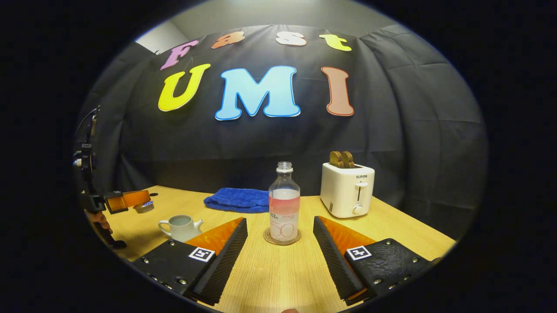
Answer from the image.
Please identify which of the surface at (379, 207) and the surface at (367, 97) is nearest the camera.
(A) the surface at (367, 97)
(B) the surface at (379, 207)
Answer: (B) the surface at (379, 207)
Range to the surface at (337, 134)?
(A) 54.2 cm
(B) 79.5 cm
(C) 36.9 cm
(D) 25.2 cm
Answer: (A) 54.2 cm
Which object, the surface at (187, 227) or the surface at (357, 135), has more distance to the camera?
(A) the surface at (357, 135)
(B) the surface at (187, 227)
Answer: (A) the surface at (357, 135)
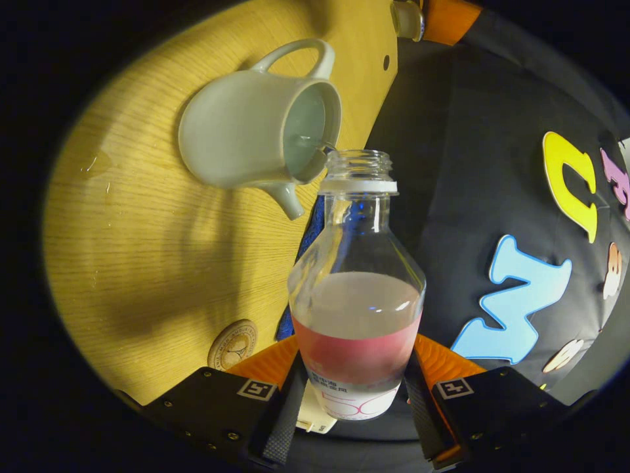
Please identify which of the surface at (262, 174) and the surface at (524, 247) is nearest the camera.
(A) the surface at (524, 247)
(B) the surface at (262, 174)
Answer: (B) the surface at (262, 174)
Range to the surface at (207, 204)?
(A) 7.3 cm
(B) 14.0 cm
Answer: (B) 14.0 cm
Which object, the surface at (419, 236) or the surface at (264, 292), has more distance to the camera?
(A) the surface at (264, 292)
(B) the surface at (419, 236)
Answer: (B) the surface at (419, 236)
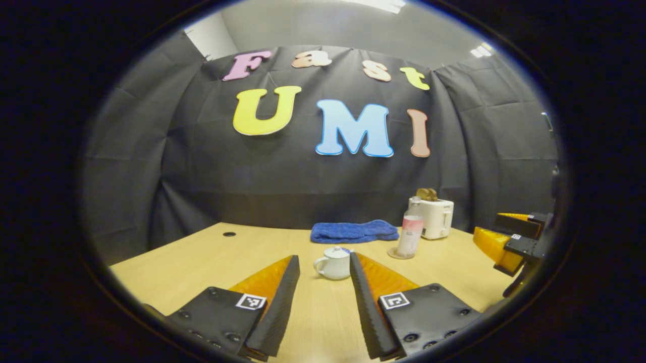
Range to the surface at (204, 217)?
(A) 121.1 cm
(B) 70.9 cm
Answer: (B) 70.9 cm
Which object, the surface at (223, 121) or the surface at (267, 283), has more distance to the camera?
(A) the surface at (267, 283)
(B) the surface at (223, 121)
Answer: (B) the surface at (223, 121)
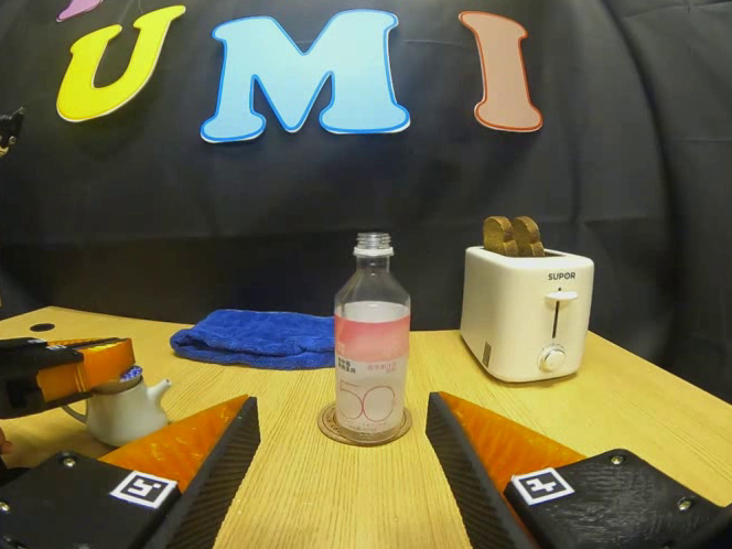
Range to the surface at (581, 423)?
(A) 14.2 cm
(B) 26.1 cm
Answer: (B) 26.1 cm
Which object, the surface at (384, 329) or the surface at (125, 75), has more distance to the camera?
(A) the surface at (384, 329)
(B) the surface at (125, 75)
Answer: (B) the surface at (125, 75)
